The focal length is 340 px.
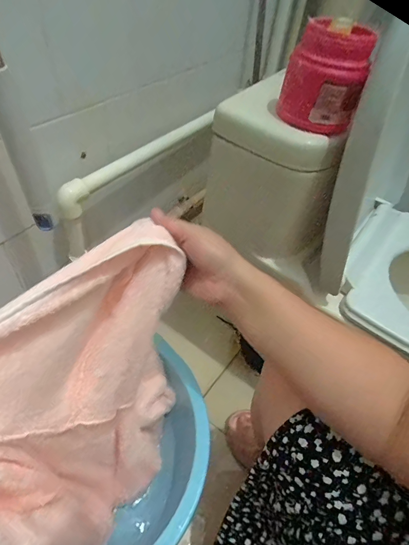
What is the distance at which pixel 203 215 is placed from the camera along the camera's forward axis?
64.8 cm

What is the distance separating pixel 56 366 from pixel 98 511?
0.258 meters

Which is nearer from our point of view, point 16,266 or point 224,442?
point 16,266

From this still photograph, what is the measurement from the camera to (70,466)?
423 mm

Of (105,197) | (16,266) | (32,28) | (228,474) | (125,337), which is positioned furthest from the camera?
(228,474)

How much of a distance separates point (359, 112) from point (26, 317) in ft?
1.376

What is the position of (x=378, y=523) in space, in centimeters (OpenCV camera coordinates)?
(17.1, 24.6, 33.7)

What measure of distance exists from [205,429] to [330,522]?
0.572ft

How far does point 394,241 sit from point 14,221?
0.720 m

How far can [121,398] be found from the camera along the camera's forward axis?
0.406m

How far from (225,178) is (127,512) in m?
0.530

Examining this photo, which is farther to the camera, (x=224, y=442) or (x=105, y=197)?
(x=224, y=442)

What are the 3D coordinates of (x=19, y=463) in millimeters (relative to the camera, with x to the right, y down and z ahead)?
(-177, 183, 329)

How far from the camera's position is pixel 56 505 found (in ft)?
1.206

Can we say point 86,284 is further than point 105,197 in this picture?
No

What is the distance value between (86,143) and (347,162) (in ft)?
1.456

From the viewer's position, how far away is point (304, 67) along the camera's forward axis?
429 mm

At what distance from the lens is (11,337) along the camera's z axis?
0.981 ft

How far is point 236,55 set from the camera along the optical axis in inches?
33.71

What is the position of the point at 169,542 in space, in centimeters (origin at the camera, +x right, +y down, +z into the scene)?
(-4.0, 30.4, 38.7)

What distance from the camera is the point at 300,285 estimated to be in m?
0.594

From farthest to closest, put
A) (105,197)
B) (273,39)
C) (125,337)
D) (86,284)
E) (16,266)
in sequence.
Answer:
1. (273,39)
2. (105,197)
3. (16,266)
4. (125,337)
5. (86,284)

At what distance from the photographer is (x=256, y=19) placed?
74.6 centimetres
